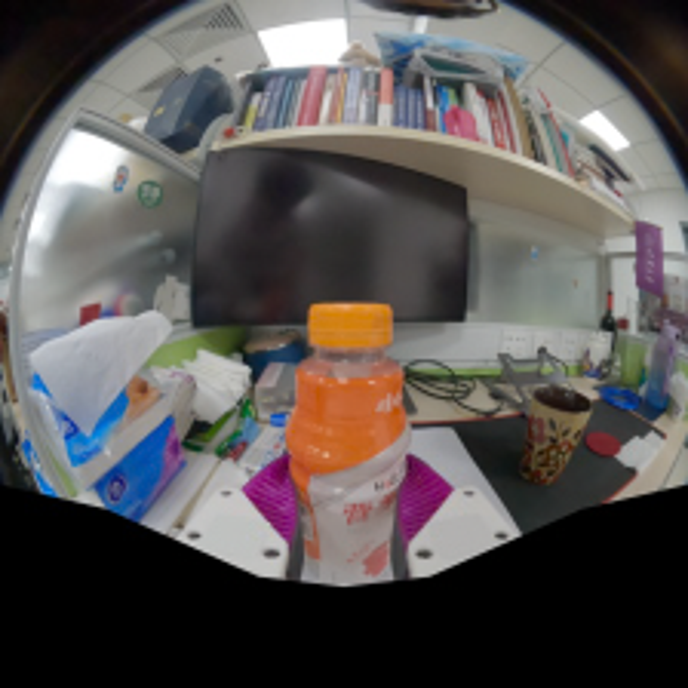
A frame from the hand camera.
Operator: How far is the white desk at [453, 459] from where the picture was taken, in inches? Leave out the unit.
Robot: 11.7
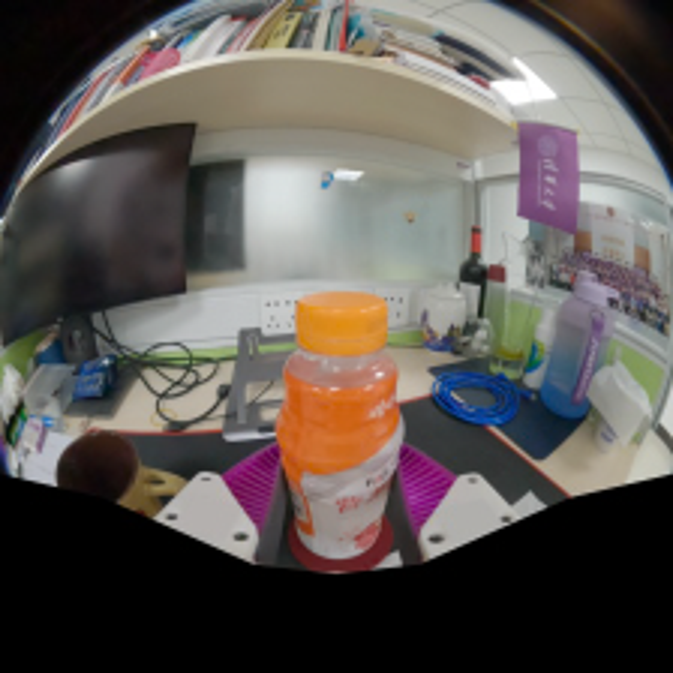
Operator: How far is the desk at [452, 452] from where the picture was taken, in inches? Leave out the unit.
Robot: 10.3
